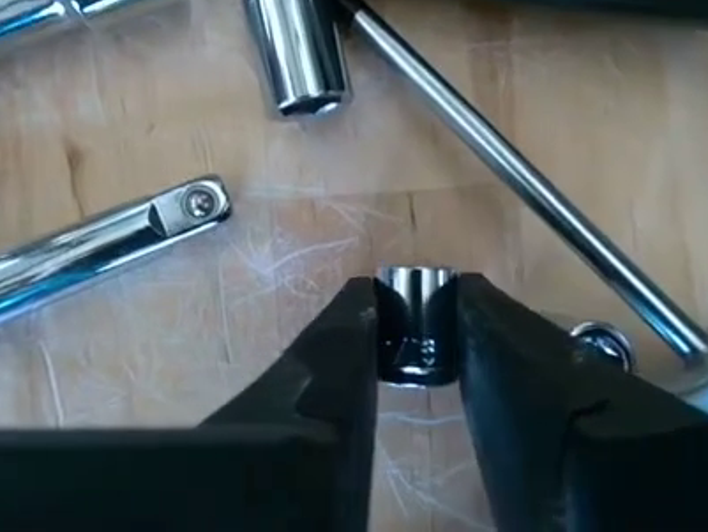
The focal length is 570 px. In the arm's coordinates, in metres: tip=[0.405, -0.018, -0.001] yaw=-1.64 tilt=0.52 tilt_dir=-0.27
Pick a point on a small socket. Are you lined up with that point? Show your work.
Small socket: pixel (412, 327)
Where the gripper would land: (407, 311)
Error right in the image ≈ -0.002 m
Error up in the image ≈ -0.003 m
Image right, in the arm's axes = (cos(yaw), sin(yaw)) = (cos(-1.64), sin(-1.64)) = (-0.069, -0.998)
Image up, in the arm's axes = (-sin(yaw), cos(yaw)) = (0.998, -0.069)
Move = error right × image right + error up × image up = -0.002 × (-0.069, -0.998) + (-0.003) × (0.998, -0.069) = (-0.003, 0.002) m
New position = tip + move = (0.405, -0.018) + (-0.003, 0.002) = (0.402, -0.016) m
Length of the move = √((-0.003)² + 0.002²) = 0.004 m
Lined up (within 0.02 m)? 0.004 < 0.02, so yes
